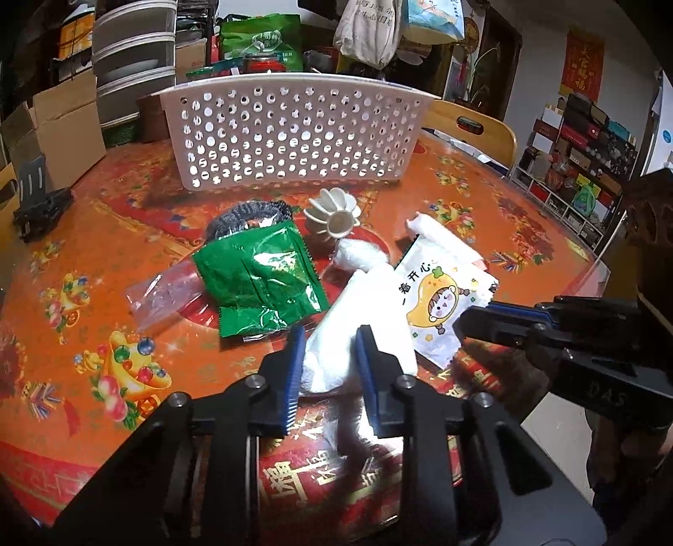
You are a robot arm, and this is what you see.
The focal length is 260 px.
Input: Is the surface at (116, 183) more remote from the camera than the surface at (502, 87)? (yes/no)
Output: No
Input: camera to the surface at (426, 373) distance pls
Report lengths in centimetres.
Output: 15.6 centimetres
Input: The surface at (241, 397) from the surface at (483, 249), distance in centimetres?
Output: 29.3 centimetres
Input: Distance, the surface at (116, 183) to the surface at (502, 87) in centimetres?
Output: 395.1 centimetres
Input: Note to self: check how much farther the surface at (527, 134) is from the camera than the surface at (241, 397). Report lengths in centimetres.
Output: 224.9 centimetres
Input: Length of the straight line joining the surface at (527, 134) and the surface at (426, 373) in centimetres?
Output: 379.5 centimetres
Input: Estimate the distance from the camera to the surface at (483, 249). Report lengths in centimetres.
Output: 26.6 centimetres
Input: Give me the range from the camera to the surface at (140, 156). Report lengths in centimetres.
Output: 39.8 centimetres
